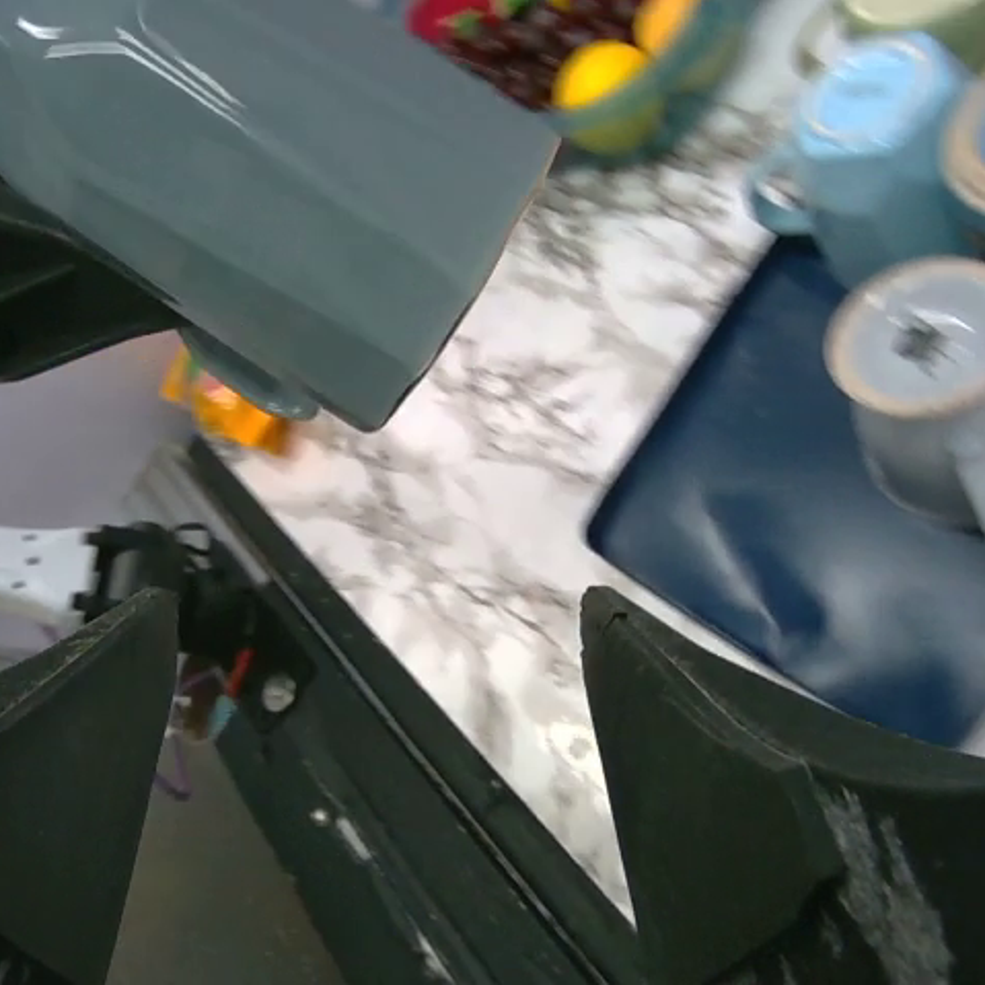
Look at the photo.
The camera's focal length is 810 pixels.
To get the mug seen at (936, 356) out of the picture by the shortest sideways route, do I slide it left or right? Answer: right
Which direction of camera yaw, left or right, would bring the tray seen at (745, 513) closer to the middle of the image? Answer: right
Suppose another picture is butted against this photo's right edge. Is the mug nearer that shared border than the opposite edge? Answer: yes
